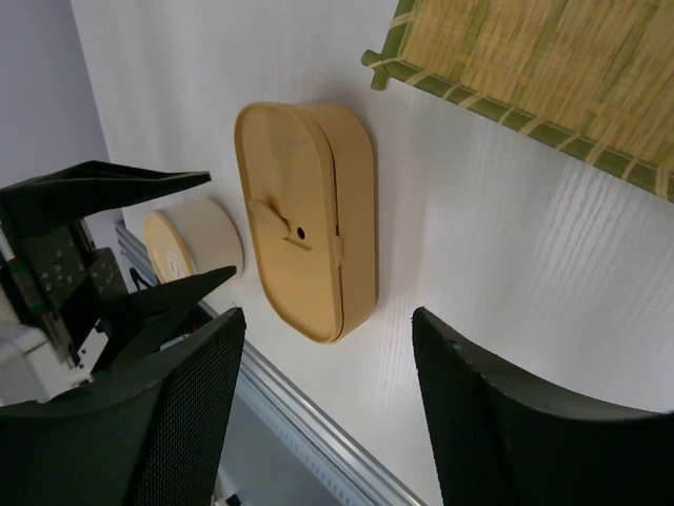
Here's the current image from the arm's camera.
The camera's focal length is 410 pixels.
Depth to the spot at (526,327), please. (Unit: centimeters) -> 25.3cm
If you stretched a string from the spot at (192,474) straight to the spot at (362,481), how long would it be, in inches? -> 17.6in
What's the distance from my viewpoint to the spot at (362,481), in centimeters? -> 47.4cm
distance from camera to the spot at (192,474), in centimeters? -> 8.7cm
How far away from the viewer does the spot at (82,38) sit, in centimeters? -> 62.1cm
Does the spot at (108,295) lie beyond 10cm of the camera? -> yep
